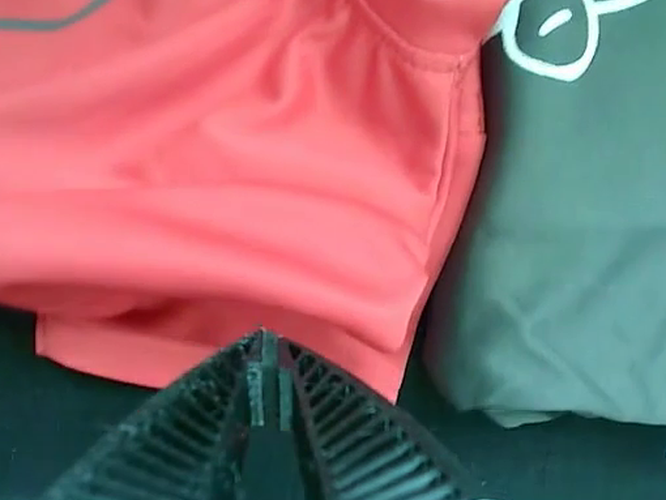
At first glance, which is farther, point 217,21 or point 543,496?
point 543,496

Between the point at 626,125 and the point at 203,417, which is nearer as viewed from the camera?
the point at 203,417

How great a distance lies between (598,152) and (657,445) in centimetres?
10.8

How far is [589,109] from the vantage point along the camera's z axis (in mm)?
164

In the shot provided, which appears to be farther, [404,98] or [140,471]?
[404,98]

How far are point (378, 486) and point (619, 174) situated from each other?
12.1cm

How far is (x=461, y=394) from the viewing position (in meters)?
0.168

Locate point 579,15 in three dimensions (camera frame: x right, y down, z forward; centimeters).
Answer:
(6.6, -6.3, 16.2)

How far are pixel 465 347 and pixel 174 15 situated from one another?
12.0 cm

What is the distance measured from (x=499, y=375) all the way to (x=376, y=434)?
7.3 centimetres

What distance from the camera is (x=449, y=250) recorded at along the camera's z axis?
172mm

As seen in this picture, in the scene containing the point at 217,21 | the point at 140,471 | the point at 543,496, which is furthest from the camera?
the point at 543,496

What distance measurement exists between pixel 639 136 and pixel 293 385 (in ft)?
0.401

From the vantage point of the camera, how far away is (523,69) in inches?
6.33

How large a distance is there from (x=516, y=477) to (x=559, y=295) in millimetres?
73

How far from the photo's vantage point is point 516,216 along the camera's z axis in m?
0.162

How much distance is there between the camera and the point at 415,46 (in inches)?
6.15

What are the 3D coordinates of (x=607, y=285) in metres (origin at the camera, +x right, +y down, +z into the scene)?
(0.076, 0.010, 0.166)

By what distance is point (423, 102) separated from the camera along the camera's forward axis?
0.512 ft

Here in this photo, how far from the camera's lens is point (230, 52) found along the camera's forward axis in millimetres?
159

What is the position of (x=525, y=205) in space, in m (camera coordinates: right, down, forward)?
(0.052, -0.012, 0.162)

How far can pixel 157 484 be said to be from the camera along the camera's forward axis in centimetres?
8.6

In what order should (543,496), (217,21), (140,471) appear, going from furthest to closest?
(543,496) > (217,21) > (140,471)
